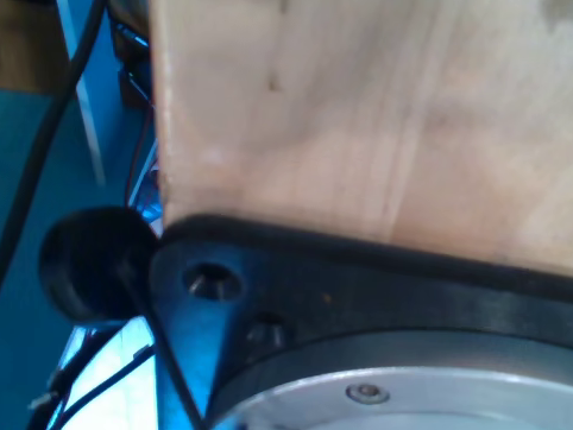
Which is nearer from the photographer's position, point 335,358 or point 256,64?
point 256,64

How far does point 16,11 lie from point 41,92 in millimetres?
116

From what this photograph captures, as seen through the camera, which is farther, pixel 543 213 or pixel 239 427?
pixel 239 427

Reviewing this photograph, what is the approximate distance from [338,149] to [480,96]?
23 millimetres

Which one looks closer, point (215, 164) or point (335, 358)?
point (215, 164)

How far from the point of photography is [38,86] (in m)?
0.93

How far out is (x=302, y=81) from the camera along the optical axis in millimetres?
104

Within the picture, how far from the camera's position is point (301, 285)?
128mm

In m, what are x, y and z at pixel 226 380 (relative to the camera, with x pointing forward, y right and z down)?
(0.154, -0.013, 0.035)

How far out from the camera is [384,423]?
0.14 meters

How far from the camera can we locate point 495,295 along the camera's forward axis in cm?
12.3

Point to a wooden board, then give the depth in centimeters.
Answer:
[420, 83], 10.1 centimeters

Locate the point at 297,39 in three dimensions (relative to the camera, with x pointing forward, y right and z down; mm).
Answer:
(99, 2, -24)

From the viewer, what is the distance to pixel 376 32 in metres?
0.10

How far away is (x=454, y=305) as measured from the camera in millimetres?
127

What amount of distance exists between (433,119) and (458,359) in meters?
0.05

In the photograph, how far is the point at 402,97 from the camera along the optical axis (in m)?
0.10
